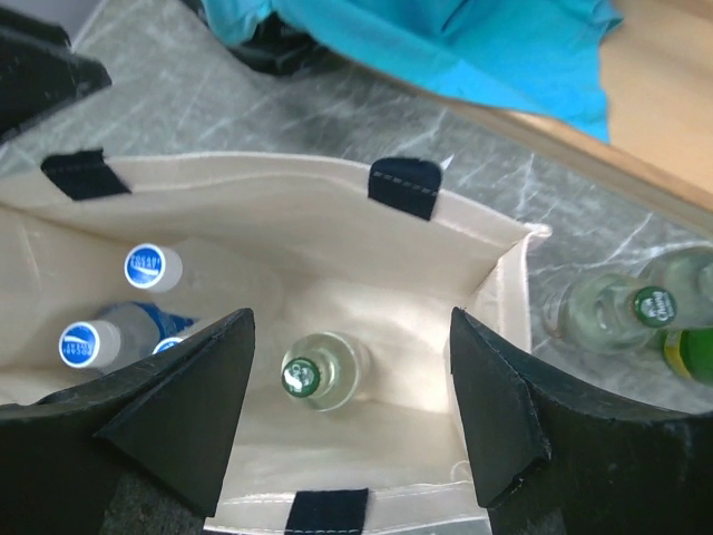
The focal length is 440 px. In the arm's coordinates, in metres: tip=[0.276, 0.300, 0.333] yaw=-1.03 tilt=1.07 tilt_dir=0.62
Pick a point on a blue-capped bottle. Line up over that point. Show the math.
Blue-capped bottle: at (123, 337)
Going straight down, the gripper lands at: (403, 338)
Error right in the image ≈ -0.186 m
Error up in the image ≈ -0.004 m
Image right, in the arm's axes = (cos(yaw), sin(yaw)) = (cos(-1.03), sin(-1.03)) = (0.515, -0.857)
Image up, in the arm's axes = (-sin(yaw), cos(yaw)) = (0.857, 0.515)
Move = error right × image right + error up × image up = -0.186 × (0.515, -0.857) + (-0.004) × (0.857, 0.515) = (-0.099, 0.157) m
New position = tip + move = (0.276, 0.300) + (-0.099, 0.157) = (0.177, 0.457) m
Length of the move = √((-0.099)² + 0.157²) = 0.186 m
Lined up before moving (within 0.02 m)? 0.186 ≥ 0.02, so no
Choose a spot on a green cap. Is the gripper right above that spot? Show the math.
Green cap: at (301, 376)
Going straight down, the gripper lands at: (403, 338)
Error right in the image ≈ -0.060 m
Error up in the image ≈ -0.029 m
Image right, in the arm's axes = (cos(yaw), sin(yaw)) = (cos(-1.03), sin(-1.03)) = (0.515, -0.857)
Image up, in the arm's axes = (-sin(yaw), cos(yaw)) = (0.857, 0.515)
Move = error right × image right + error up × image up = -0.060 × (0.515, -0.857) + (-0.029) × (0.857, 0.515) = (-0.056, 0.036) m
New position = tip + move = (0.276, 0.300) + (-0.056, 0.036) = (0.220, 0.336) m
Length of the move = √((-0.056)² + 0.036²) = 0.067 m
Lined up (within 0.02 m)? 0.067 ≥ 0.02, so no
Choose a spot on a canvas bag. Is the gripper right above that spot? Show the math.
Canvas bag: at (380, 273)
Going straight down, the gripper lands at: (403, 338)
Error right in the image ≈ -0.020 m
Error up in the image ≈ 0.062 m
Image right, in the arm's axes = (cos(yaw), sin(yaw)) = (cos(-1.03), sin(-1.03)) = (0.515, -0.857)
Image up, in the arm's axes = (-sin(yaw), cos(yaw)) = (0.857, 0.515)
Move = error right × image right + error up × image up = -0.020 × (0.515, -0.857) + 0.062 × (0.857, 0.515) = (0.043, 0.049) m
New position = tip + move = (0.276, 0.300) + (0.043, 0.049) = (0.319, 0.349) m
Length of the move = √(0.043² + 0.049²) = 0.065 m
Lined up (within 0.02 m)? 0.065 ≥ 0.02, so no
